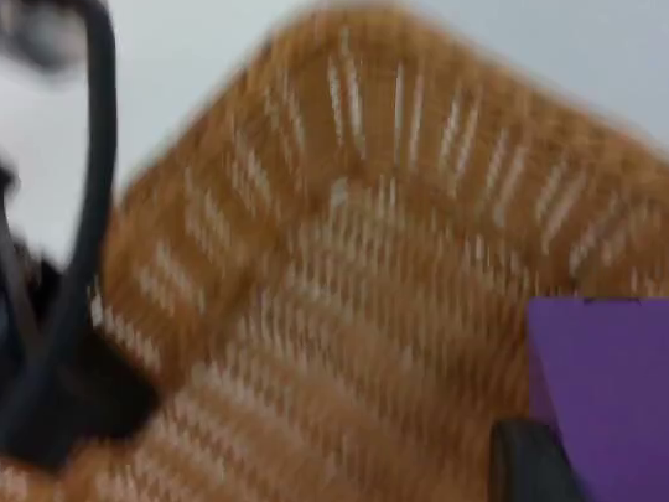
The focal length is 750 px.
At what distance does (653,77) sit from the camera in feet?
1.612

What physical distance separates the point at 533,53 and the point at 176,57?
0.288m

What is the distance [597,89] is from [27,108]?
1.398 ft

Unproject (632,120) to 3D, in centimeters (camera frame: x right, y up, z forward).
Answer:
(20.7, 9.0, 52.7)

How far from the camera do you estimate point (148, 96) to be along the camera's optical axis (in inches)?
24.09

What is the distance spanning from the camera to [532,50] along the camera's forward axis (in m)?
0.549

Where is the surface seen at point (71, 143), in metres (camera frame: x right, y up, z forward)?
(-0.199, 0.082, 0.582)

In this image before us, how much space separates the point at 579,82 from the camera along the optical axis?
0.538 m

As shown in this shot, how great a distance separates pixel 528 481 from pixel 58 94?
0.588 metres

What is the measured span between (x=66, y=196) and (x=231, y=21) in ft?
0.708

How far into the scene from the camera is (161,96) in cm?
61.3

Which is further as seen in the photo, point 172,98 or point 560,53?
point 172,98

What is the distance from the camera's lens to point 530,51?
551 millimetres

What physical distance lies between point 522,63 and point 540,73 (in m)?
0.016

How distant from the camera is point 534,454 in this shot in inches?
3.88

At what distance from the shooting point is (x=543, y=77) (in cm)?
55.8

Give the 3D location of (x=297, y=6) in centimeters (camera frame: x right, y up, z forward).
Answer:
(-3.2, 21.5, 67.3)

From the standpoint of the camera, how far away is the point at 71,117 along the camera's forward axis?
23.44 inches
